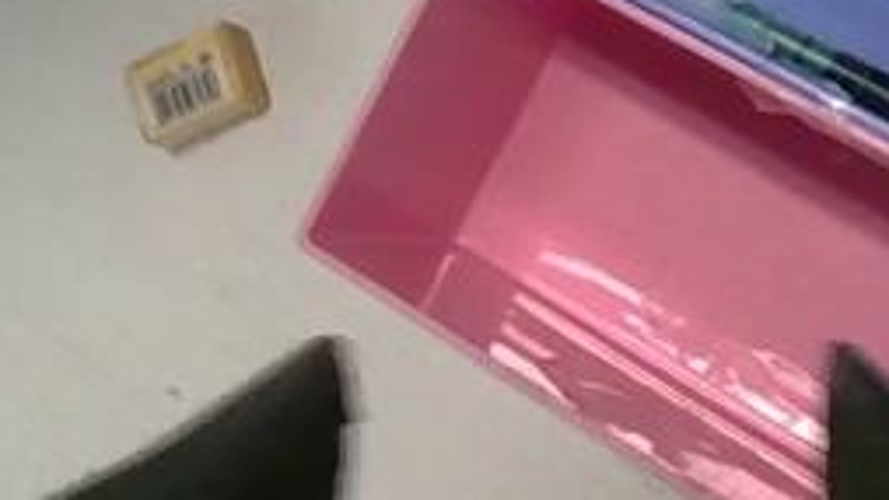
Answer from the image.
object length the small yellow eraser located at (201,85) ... 3 cm
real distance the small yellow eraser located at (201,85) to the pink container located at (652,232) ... 12 cm
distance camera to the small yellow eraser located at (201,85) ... 35 cm
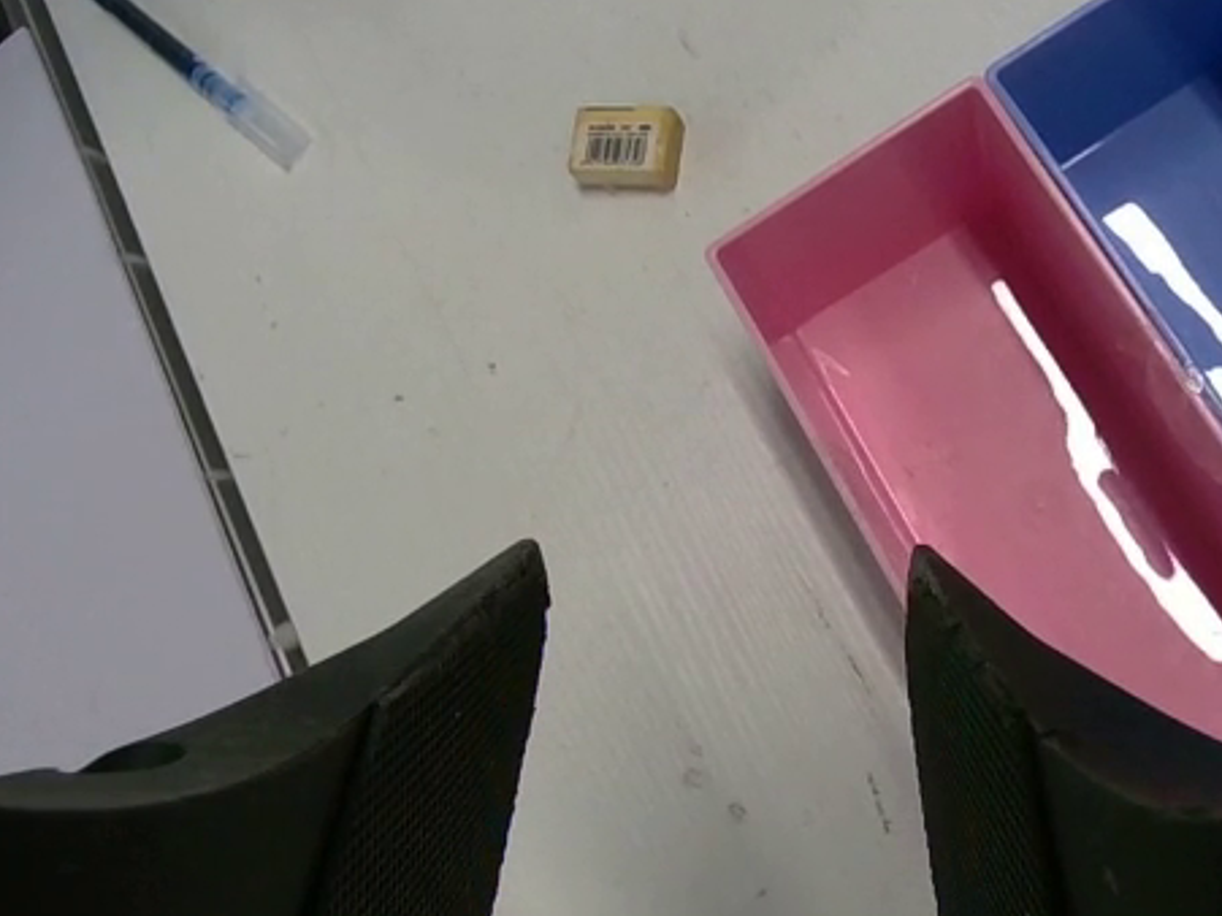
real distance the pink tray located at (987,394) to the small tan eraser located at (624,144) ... 14 cm
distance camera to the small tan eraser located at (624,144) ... 33 cm
